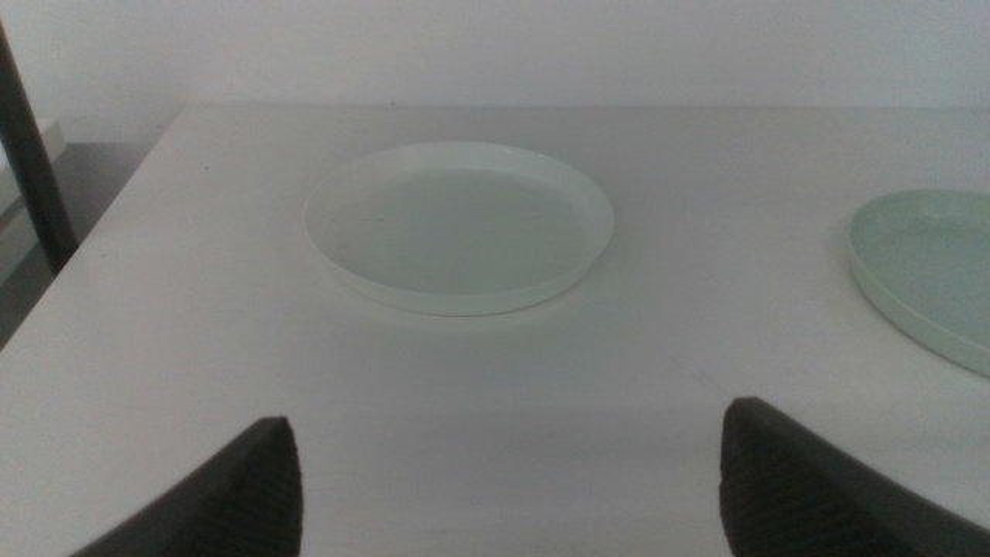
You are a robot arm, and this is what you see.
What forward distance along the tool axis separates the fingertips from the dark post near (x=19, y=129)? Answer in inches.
The remaining forward travel before the fingers are even with the dark post near (x=19, y=129) is 10.5 in.
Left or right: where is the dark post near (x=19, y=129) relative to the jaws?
Measured against the claw, the dark post near (x=19, y=129) lies left.
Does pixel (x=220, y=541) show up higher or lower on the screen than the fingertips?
Pixel (x=220, y=541) is lower in the picture.
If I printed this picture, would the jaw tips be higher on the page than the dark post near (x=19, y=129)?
No.
